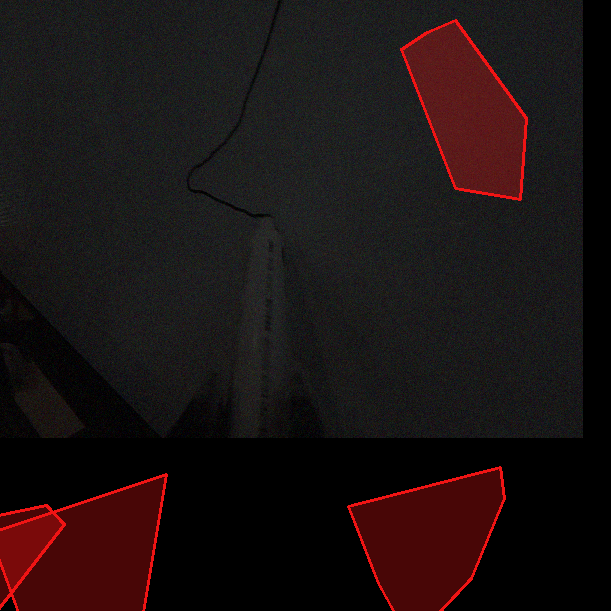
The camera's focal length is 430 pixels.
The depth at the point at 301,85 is 17.1cm.
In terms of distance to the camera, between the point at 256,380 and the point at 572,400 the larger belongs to the point at 572,400.
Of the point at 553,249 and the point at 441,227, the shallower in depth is the point at 553,249.
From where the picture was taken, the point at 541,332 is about 13.1cm away.
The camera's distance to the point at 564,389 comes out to 13.0cm.
